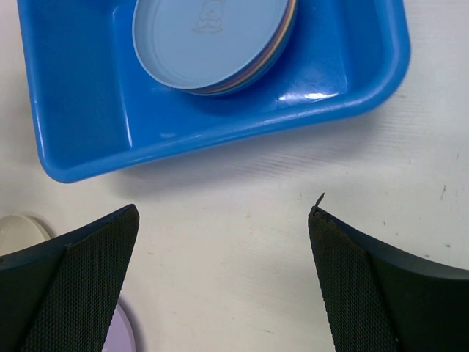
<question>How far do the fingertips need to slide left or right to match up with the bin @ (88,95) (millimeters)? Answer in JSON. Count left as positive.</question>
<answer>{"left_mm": 200}</answer>
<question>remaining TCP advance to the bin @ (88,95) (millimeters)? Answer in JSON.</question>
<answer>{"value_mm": 260}</answer>
